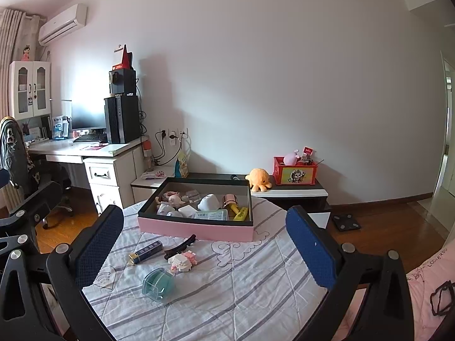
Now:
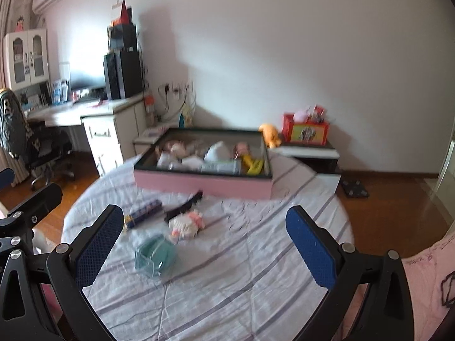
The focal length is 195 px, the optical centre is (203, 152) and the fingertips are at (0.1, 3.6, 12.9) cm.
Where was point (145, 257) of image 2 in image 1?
[151, 284]
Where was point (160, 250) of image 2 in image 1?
[162, 279]
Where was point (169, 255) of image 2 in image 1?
[169, 284]
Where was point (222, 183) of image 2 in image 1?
[212, 228]
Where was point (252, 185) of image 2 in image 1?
[237, 230]
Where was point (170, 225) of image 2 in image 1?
[169, 261]
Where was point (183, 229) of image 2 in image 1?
[180, 265]
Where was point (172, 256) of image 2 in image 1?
[171, 285]
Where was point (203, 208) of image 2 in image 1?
[196, 249]
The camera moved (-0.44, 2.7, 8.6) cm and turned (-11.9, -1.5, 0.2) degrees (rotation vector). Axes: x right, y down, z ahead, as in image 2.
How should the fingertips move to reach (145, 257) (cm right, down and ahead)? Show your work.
Same point in image 1: (151, 284)
Lens distortion: too large to triangulate
Estimated depth: about 21.4 cm
Right of the camera: about -7.3 cm
Down from the camera: about 13.4 cm
From the fingertips = (right, down, depth) - fingertips = (-7.3, 13.4, 21.4) - (0.1, 3.6, 12.9) = (-7.4, 9.8, 8.5) cm
Between the fingers? no
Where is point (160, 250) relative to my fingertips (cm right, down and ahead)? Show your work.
Same point in image 1: (162, 279)
Lens distortion: too large to triangulate
Estimated depth: about 22.3 cm
Right of the camera: about -5.5 cm
Down from the camera: about 12.7 cm
From the fingertips = (right, down, depth) - fingertips = (-5.5, 12.7, 22.3) - (0.1, 3.6, 12.9) = (-5.6, 9.1, 9.4) cm
Between the fingers? no
